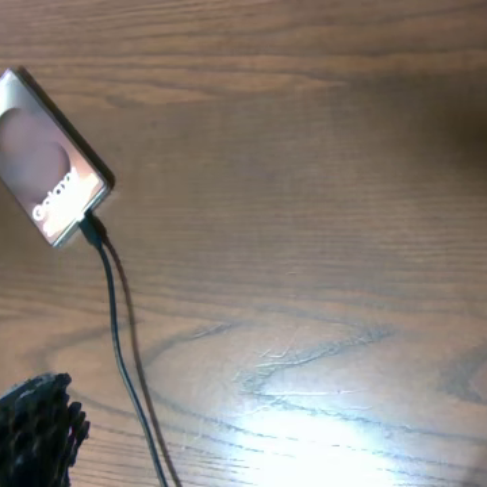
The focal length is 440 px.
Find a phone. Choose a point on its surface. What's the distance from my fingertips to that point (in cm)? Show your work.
Where the fingertips would meet: pixel (269, 402), depth ≈ 9.5 cm
Phone: pixel (50, 169), depth ≈ 37.5 cm
Ahead = object depth - fingertip depth = 37.5 - 9.5 = 28.0 cm
Right of the fingertips ≈ -18.9 cm
Down from the fingertips ≈ -9.6 cm
Total distance = sqrt(ahead^2 + right^2 + down^2) = sqrt(28.0^2 + (-18.9)^2 + (-9.6)^2) = 35.1 cm
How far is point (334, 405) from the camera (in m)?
0.302
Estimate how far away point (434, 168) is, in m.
0.302
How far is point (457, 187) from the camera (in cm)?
29.7
